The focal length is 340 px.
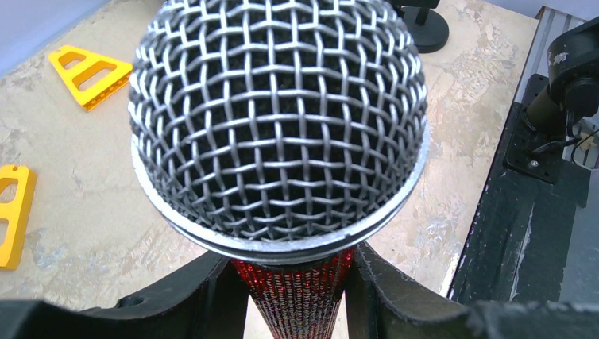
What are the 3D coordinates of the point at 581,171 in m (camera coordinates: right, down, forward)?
(0.391, 0.002, 0.450)

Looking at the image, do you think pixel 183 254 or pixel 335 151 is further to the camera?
pixel 183 254

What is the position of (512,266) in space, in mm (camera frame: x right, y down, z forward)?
(253, 115, 387)

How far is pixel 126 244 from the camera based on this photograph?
1.335ft

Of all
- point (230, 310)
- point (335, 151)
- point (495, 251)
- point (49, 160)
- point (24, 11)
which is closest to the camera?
point (335, 151)

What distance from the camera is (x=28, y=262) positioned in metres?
0.397

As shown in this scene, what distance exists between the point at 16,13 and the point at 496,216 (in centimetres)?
75.9

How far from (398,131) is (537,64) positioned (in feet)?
2.146

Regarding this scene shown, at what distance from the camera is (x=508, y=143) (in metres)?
0.473

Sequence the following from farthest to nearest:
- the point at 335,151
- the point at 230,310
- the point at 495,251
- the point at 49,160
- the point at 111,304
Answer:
1. the point at 49,160
2. the point at 495,251
3. the point at 111,304
4. the point at 230,310
5. the point at 335,151

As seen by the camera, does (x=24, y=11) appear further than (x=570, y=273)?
Yes

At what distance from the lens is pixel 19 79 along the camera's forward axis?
539 mm

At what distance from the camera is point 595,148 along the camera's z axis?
46.5 cm

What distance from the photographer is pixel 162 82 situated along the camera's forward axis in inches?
2.29

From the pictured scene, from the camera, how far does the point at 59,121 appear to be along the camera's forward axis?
499 mm

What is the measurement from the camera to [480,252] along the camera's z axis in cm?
39.7

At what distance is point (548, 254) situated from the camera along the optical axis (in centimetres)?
39.0

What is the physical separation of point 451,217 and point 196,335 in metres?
0.409

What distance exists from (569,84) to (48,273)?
642 mm

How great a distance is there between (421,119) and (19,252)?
19.26 inches

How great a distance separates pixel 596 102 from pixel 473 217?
0.197 metres

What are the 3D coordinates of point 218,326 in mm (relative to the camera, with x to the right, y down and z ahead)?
(-22, 44, 94)

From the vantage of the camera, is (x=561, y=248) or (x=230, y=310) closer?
(x=230, y=310)
